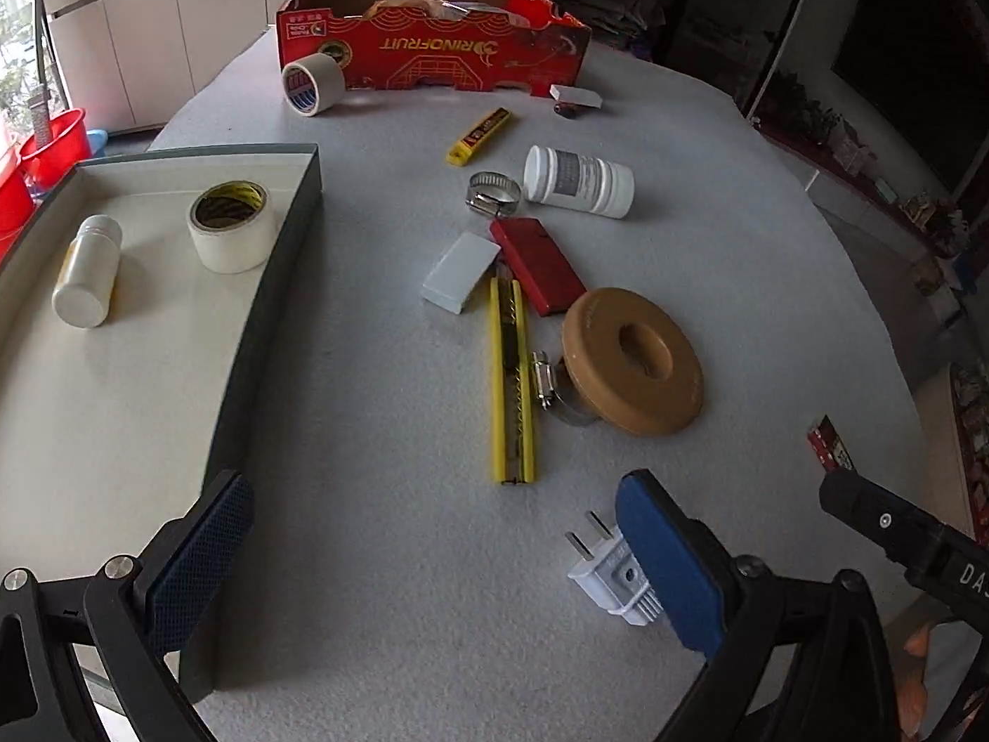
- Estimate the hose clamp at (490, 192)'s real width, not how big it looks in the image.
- 1.4 inches.
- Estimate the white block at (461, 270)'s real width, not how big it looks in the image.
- 1.0 inches.
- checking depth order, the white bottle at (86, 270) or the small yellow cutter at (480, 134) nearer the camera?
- The white bottle.
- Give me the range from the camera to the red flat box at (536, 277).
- 8.7 inches.
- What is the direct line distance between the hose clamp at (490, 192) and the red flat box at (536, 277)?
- 3.0 inches.
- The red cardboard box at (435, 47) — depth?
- 12.6 inches.
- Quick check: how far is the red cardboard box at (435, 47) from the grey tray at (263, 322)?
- 12.0 inches.
